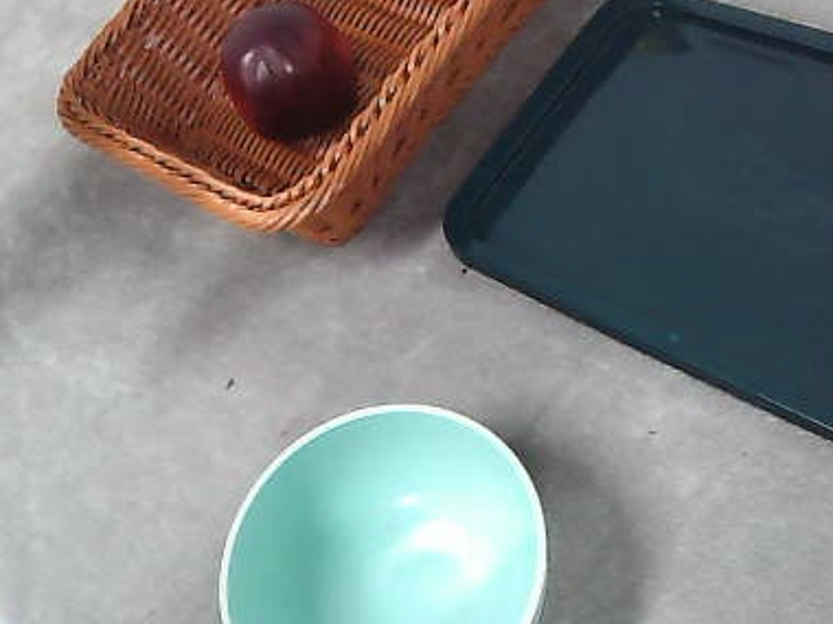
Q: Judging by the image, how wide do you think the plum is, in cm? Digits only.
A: 6.1
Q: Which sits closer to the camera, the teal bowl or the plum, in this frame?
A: teal bowl
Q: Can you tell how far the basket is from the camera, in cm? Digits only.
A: 42.2
